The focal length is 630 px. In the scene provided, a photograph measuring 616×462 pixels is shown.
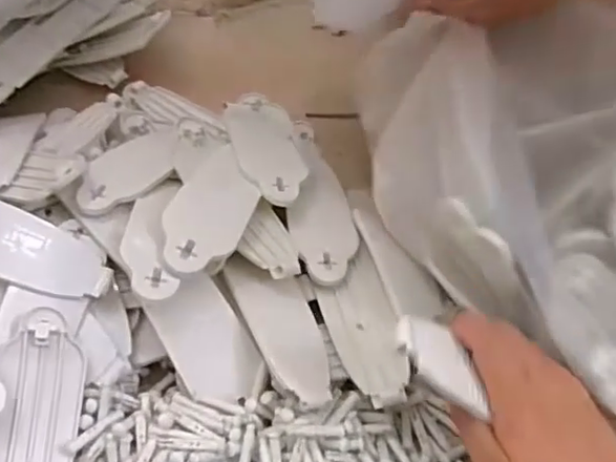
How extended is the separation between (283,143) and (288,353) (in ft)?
0.62

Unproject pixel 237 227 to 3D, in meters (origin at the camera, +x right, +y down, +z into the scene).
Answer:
(-0.048, -0.002, 0.428)

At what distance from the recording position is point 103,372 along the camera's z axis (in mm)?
391

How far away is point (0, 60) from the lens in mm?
554

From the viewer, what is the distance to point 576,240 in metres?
0.36

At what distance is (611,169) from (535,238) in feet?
0.19

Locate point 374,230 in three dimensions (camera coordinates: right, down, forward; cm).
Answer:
(4.8, 0.0, 46.5)

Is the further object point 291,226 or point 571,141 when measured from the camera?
point 291,226

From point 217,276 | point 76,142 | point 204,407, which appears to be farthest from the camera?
point 76,142

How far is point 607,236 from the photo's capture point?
0.36 metres

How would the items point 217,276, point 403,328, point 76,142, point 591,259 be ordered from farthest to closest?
point 76,142, point 217,276, point 591,259, point 403,328

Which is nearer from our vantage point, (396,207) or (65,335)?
(65,335)

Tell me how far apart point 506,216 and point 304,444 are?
0.18 m

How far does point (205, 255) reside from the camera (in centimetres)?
40.6

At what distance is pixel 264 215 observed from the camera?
470 millimetres

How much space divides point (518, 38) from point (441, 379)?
25.5 centimetres

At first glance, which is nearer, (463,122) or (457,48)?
(463,122)

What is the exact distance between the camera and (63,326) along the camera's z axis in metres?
0.39

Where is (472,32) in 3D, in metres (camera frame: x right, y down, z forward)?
(0.117, -0.142, 0.460)

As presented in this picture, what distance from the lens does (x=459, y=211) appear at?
1.271 feet

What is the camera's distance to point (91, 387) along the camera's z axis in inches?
15.20

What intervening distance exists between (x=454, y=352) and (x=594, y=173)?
0.447 ft

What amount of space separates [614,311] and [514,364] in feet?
0.21
